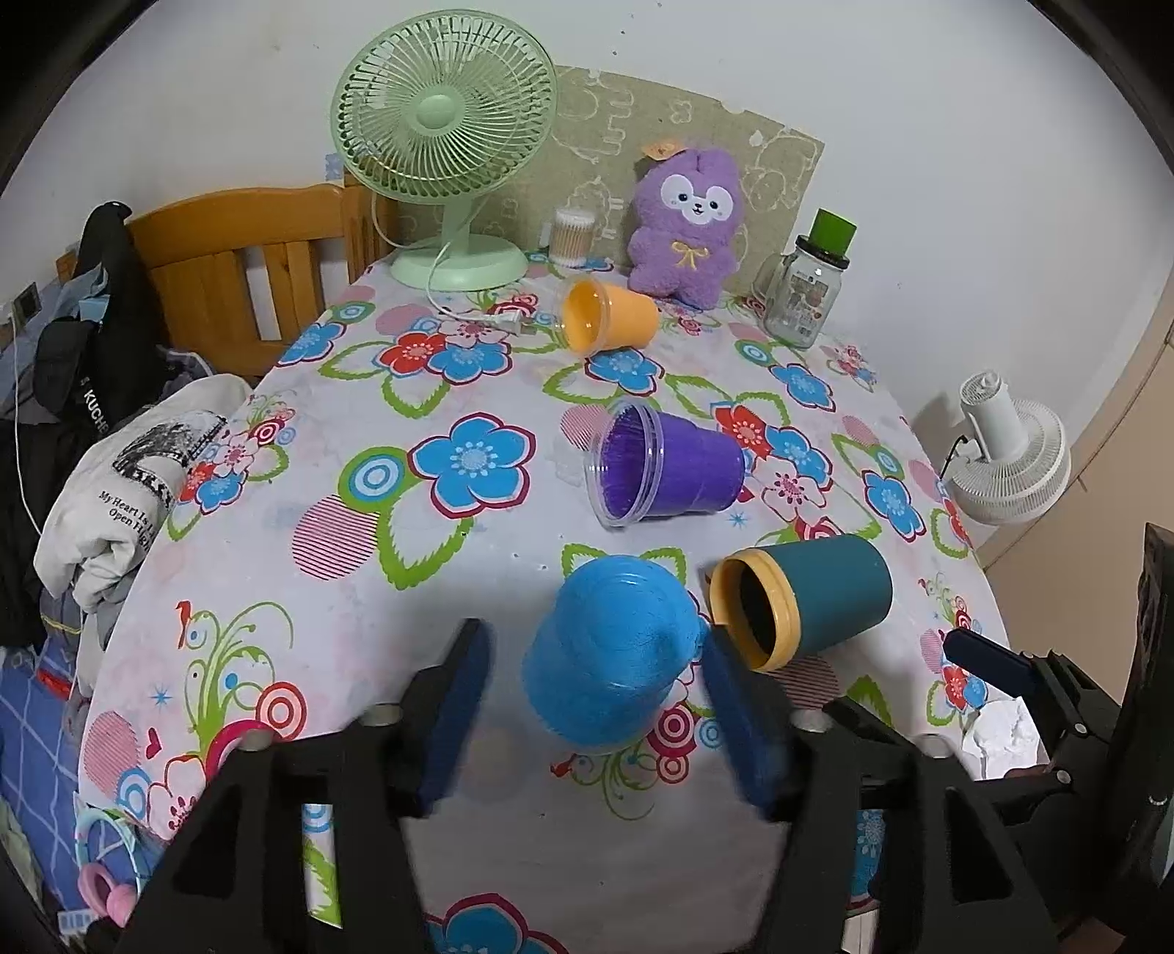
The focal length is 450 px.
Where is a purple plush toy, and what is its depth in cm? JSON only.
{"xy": [687, 203], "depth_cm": 44.2}
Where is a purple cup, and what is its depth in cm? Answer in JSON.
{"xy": [650, 461], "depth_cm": 23.1}
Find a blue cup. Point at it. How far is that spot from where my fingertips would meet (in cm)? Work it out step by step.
Where the fingertips would meet: at (590, 630), depth ≈ 13.1 cm
Blue cup: at (621, 630), depth ≈ 15.1 cm
Forward = object depth − fingertip depth = 15.1 − 13.1 = 2.0 cm
Right of the fingertips ≈ 1.1 cm
Down from the fingertips ≈ 0.6 cm
Straight-line distance = √(forward² + right² + down²) = √(2.0² + 1.1² + 0.6²) = 2.4 cm
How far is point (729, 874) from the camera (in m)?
0.160
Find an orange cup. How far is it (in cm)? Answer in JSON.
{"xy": [605, 316], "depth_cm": 34.8}
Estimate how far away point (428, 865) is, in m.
0.144
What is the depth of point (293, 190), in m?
0.419
